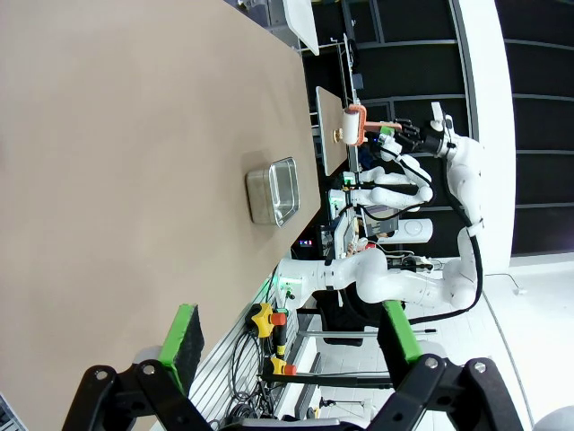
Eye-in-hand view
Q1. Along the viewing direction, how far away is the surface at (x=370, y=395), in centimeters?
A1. Approximately 216.7 centimeters

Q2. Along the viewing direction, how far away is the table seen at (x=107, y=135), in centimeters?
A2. Approximately 29.7 centimeters

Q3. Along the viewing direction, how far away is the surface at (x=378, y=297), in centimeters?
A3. Approximately 101.9 centimeters

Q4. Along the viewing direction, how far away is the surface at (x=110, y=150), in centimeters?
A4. Approximately 30.3 centimeters

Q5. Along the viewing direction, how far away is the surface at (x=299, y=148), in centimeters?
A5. Approximately 101.0 centimeters

